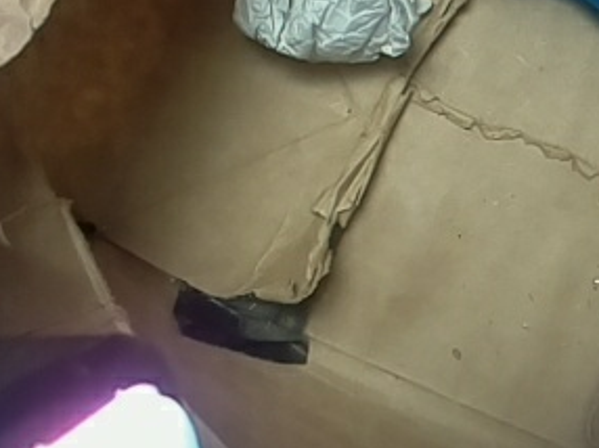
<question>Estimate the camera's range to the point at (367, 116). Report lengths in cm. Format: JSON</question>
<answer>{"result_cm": 24.2}</answer>
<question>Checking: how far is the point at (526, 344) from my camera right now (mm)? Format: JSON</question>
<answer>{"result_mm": 233}</answer>
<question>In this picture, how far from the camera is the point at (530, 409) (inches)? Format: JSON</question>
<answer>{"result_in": 9.2}</answer>
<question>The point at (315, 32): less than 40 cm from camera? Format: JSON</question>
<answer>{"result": true}</answer>
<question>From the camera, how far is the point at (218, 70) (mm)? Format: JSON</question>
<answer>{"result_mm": 259}</answer>
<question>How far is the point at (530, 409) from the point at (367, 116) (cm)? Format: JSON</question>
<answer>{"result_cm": 11.5}</answer>
